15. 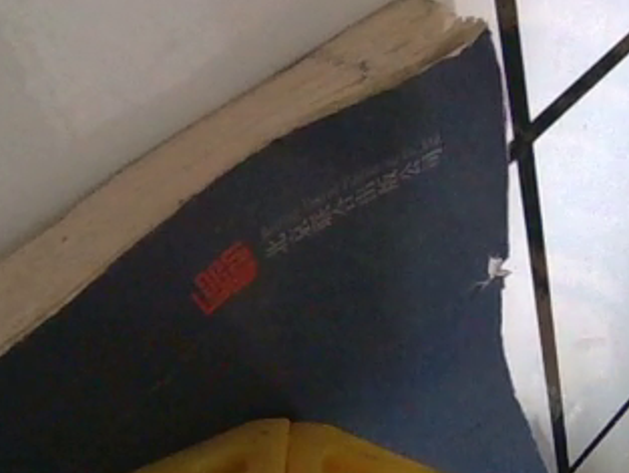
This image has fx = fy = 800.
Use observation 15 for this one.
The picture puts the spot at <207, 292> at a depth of 77 mm.
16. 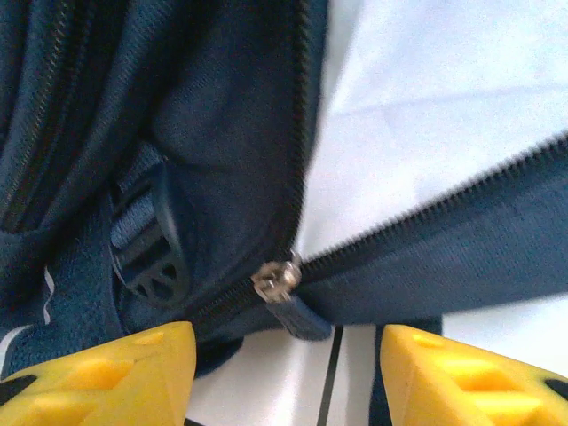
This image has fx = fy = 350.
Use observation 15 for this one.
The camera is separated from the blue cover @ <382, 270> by 91 mm.
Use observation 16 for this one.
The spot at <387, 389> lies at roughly 89 mm from the camera.
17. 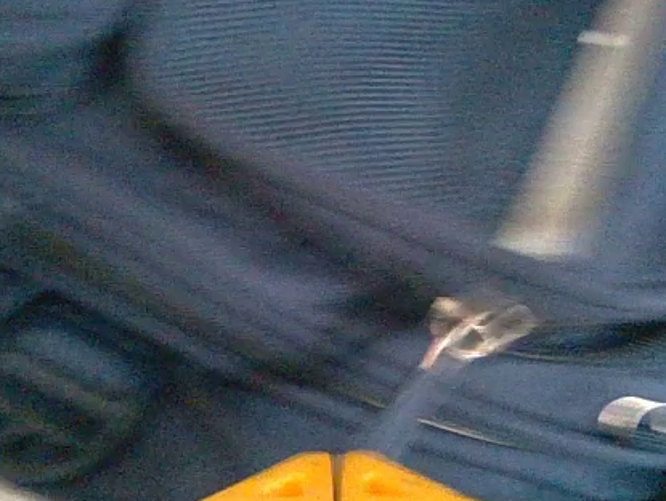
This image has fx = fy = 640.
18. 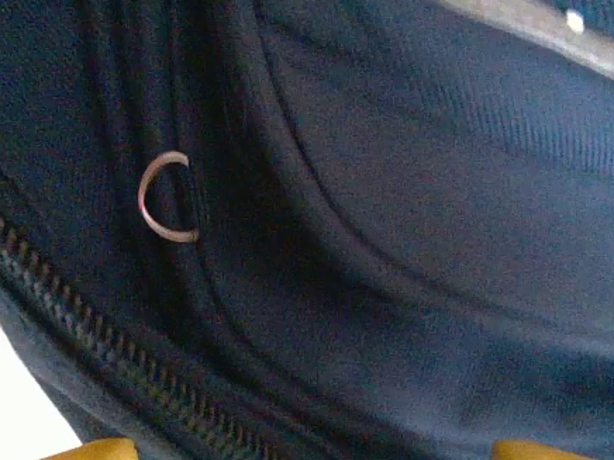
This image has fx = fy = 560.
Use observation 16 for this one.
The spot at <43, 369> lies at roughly 67 mm from the camera.
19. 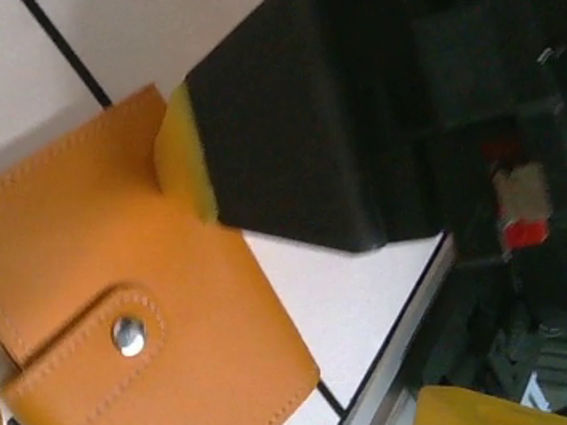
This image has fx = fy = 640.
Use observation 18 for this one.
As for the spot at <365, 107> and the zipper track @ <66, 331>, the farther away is the spot at <365, 107>.
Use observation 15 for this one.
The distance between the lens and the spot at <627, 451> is 209 mm.
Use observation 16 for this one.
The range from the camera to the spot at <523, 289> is 94 mm.
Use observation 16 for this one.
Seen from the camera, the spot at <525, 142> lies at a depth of 166 mm.
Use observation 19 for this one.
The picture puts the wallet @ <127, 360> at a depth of 168 mm.
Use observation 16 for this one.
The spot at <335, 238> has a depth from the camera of 182 mm.
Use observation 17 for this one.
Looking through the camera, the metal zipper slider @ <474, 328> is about 132 mm away.
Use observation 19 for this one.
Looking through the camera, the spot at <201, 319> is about 186 mm away.
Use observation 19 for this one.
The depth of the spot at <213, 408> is 186 mm.
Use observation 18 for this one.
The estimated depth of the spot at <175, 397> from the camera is 89 mm.
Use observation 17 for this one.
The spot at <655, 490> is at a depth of 148 mm.
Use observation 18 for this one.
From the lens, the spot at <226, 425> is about 91 mm away.
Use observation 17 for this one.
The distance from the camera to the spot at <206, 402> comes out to 145 mm.
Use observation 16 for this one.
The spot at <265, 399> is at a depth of 162 mm.
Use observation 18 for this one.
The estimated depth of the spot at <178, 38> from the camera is 102 mm.
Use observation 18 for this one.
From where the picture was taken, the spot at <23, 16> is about 96 mm away.
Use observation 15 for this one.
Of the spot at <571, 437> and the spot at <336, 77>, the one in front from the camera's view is the spot at <336, 77>.
